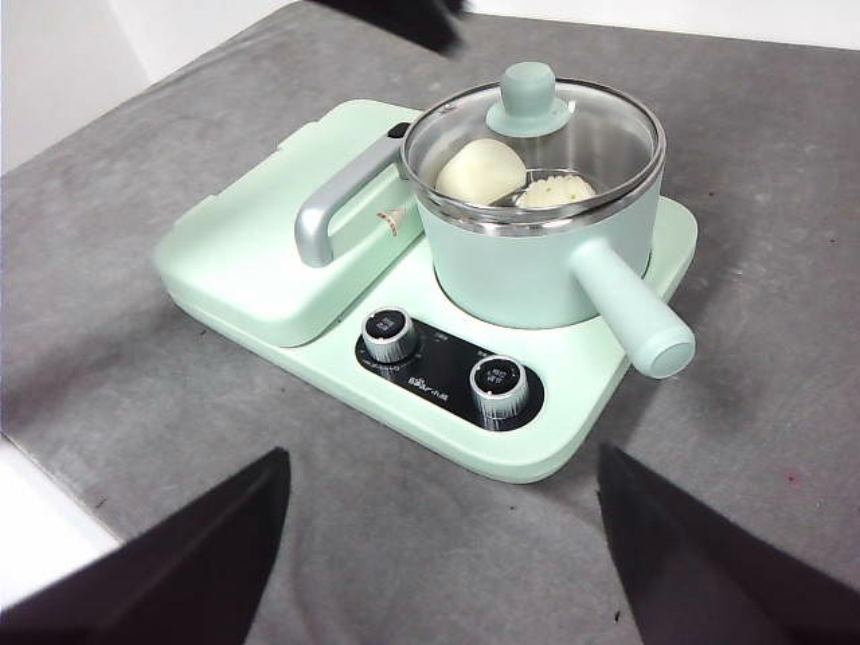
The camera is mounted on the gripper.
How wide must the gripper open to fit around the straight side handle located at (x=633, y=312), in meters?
0.028
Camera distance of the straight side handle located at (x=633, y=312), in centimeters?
30.6
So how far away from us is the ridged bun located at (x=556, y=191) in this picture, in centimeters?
38.6
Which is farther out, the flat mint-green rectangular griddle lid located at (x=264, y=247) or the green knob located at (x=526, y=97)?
flat mint-green rectangular griddle lid
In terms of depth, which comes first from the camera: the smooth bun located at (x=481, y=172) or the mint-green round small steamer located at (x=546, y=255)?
mint-green round small steamer
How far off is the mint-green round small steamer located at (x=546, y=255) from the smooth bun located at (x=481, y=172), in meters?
0.089
